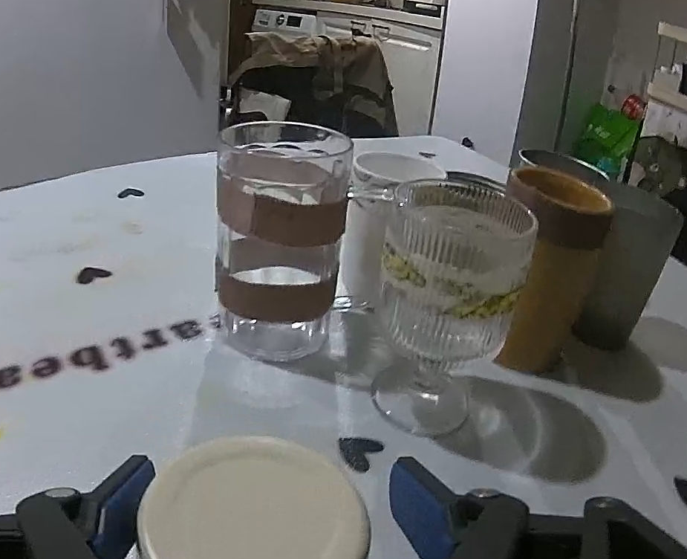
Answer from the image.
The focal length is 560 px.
distance camera the white tablecloth @ 38,309
[mm] No need to be exact. Reply in plain English.

From the look of it, the white tablecloth @ 38,309 is 353 mm from the camera.

How far apart are the surface at 622,335 and the white tablecloth @ 38,309 in real space, point to point (mm)? No need to be exact. Reply in plain English.

A straight line from the surface at 622,335 to the white tablecloth @ 38,309 would be 441 mm long.

Quick one: depth of the surface at 358,280 (mm)? No need to be exact. Reply in plain English.

Looking through the camera, the surface at 358,280 is about 392 mm away.

Depth estimate for the surface at 405,7, please. [mm] No need to be exact. Reply in plain English.

The surface at 405,7 appears at a camera distance of 2207 mm.

What distance separates the surface at 202,27 from the camera (mm)? No need to be exact. Reply in plain English.

The camera sees the surface at 202,27 at a depth of 1173 mm.

Estimate the distance between the camera and the surface at 622,335. [mm] No need to be exact. Reply in plain English.

From the viewpoint of this photo, the surface at 622,335 is 398 mm away.

How far does the camera sit from the surface at 168,444 (mm)? No need to be exact. Reply in plain English.

The surface at 168,444 is at a depth of 267 mm.

